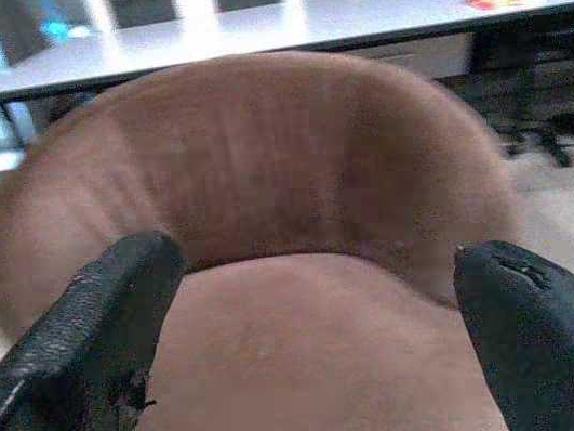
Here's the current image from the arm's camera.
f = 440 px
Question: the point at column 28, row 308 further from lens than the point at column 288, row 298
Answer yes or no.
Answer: no

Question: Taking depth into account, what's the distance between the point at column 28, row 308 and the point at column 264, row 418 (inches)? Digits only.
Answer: 14.5

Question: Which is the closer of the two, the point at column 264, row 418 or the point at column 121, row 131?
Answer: point at column 264, row 418

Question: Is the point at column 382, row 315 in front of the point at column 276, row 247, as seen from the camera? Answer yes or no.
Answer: yes

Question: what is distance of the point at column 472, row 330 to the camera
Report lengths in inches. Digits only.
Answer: 3.6

